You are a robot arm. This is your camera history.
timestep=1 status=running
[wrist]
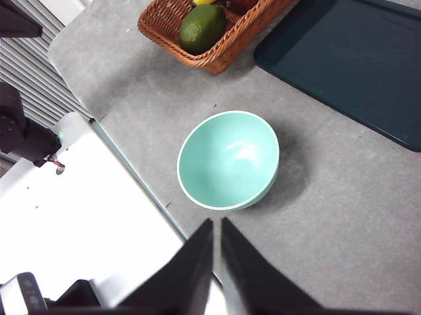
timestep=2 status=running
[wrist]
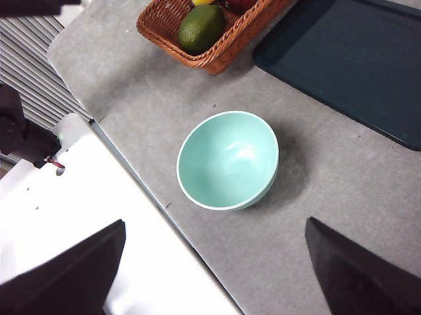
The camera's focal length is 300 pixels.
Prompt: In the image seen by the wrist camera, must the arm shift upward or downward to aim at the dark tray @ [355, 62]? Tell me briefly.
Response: Looks like up.

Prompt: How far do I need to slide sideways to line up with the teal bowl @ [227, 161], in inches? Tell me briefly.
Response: Around 0.6 inches right.

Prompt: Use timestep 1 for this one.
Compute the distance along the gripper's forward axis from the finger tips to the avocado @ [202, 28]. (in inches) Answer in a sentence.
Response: The avocado @ [202, 28] is 14.1 inches ahead.

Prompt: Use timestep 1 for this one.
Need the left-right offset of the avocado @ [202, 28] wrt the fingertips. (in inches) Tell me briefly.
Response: Approximately 0.7 inches left.

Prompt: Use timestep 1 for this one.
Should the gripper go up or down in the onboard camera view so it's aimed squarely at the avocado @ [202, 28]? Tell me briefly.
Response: Up, as the camera sees it.

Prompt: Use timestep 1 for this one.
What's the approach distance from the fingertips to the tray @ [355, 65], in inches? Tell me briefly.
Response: Approximately 11.0 inches.

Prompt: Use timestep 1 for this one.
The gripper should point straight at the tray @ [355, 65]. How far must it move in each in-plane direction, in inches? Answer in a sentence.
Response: Adjust 6.8 inches right and 1.7 inches up.

